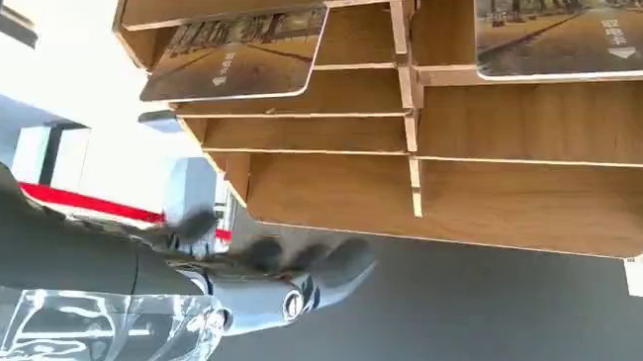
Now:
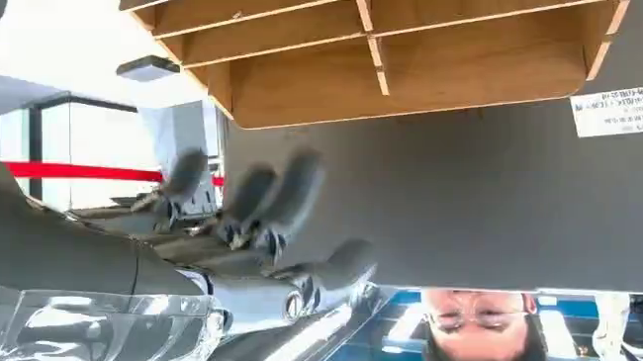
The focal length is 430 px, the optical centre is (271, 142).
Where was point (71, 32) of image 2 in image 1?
[101, 76]
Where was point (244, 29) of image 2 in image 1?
[275, 124]
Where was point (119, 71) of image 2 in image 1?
[141, 119]
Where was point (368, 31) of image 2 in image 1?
[411, 151]
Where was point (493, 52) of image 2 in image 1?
[545, 191]
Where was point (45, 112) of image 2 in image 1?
[65, 133]
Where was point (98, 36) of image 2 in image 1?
[127, 84]
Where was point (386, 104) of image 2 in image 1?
[416, 225]
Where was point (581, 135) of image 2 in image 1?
[631, 292]
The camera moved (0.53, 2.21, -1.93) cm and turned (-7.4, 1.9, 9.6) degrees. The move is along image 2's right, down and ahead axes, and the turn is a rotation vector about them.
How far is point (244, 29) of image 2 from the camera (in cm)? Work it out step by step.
Match in image 1: (275, 124)
Lens distortion: small
Corrected for the turn = (275, 124) rotated by (7.4, -1.9, -9.6) degrees = (253, 69)
Parallax in y = 69 - 29 = 40 px
Pixels from centre = 69 - 142 = -73 px
Depth = (focal length × move down - pixels from centre × move ahead) / parallax = (430 × 2.21 - (-73) × (-1.93)) / 40 = (950.3 - 140.89) / 40 = 809.41 / 40 = 20.2 cm
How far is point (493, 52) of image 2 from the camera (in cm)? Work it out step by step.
Match in image 1: (545, 191)
Lens distortion: small
Corrected for the turn = (545, 191) rotated by (7.4, -1.9, -9.6) degrees = (525, 91)
Parallax in y = 91 - 52 = 39 px
Pixels from centre = 91 - 142 = -51 px
Depth = (focal length × move down - pixels from centre × move ahead) / parallax = (430 × 2.21 - (-51) × (-1.93)) / 39 = (950.3 - 98.43) / 39 = 851.87 / 39 = 21.8 cm
